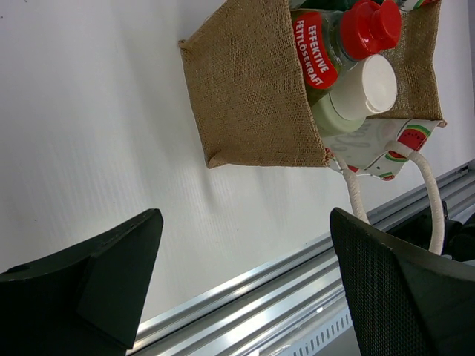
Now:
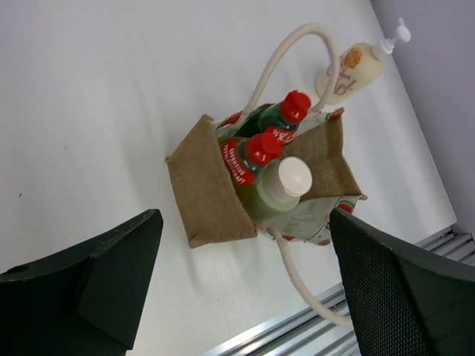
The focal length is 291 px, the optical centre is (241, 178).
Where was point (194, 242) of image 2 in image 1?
[214, 161]
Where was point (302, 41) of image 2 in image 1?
out of view
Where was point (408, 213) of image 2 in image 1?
[437, 145]
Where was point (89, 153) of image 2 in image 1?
[64, 17]
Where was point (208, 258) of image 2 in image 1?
[228, 181]
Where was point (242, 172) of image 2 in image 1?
[324, 67]
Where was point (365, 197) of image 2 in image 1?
[444, 124]
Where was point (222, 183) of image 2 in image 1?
[282, 83]
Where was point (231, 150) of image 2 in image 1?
[312, 29]
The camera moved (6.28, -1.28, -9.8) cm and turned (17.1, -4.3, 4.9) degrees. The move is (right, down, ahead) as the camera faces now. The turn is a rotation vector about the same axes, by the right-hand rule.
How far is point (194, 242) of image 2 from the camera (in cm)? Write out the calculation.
Same point in image 1: (214, 161)
Lens distortion: small
With the camera's turn undone = (214, 161) rotated by (-17.1, 4.3, -4.9) degrees = (238, 251)
Shift in x = 238 - 194 = 44 px
Pixels from centre = 238 - 241 = -3 px
Depth = (focal length * move right - pixels from centre * move ahead) / shift = (291 * 6.28 - (-3) * (-9.8)) / 44 = (1827.48 - 29.4) / 44 = 1798.08 / 44 = 40.9 cm
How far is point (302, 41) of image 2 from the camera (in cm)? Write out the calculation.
Same point in image 1: out of view, so can't triangulate
Depth ≈ 64.0 cm
